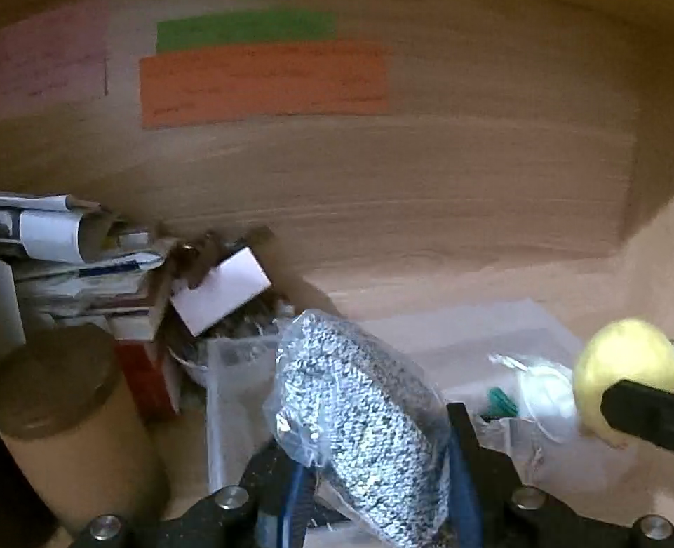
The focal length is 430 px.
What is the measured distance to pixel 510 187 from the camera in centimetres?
40.7

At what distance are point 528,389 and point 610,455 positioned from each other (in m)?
0.069

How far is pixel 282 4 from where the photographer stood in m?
0.296

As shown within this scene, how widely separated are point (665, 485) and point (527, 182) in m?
0.317

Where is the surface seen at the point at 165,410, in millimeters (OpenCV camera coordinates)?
(-134, 101, 302)

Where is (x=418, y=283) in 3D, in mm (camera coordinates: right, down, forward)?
(81, 9, 426)

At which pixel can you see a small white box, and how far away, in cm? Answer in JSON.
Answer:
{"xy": [221, 290], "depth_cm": 30.7}

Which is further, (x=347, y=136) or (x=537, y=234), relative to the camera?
(x=537, y=234)

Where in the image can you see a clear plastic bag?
(361, 438)

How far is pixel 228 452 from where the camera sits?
0.204 m

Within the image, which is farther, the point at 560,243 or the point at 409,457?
the point at 560,243

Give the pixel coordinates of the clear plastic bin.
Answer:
[228,417]

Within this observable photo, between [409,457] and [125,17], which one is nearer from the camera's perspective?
[409,457]

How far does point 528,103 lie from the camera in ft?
1.220

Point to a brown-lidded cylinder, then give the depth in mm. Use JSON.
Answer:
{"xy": [66, 417], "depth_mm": 166}

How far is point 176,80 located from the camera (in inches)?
11.97

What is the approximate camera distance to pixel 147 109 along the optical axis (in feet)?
1.009

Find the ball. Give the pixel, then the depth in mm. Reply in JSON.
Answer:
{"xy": [628, 368], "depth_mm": 124}

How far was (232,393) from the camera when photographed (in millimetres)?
295

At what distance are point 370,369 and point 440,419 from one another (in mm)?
22

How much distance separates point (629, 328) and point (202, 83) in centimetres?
33.0

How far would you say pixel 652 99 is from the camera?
0.366 m
